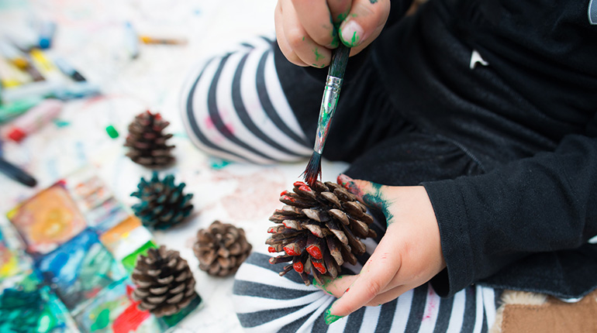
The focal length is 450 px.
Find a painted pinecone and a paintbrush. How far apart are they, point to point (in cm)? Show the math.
Painted pinecone: pixel (319, 230), depth ~ 25.0 cm
Paintbrush: pixel (327, 111), depth ~ 27.5 cm
Offset across the image ~ 6.9 cm
Depth offset = 27.5 - 25.0 = 2.5 cm
Straight-line distance = sqrt(offset across the image**2 + depth offset**2) = sqrt(6.9**2 + 2.5**2) = 7.3 cm
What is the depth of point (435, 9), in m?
0.367
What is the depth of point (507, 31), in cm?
32.2
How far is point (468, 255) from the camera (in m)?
0.277
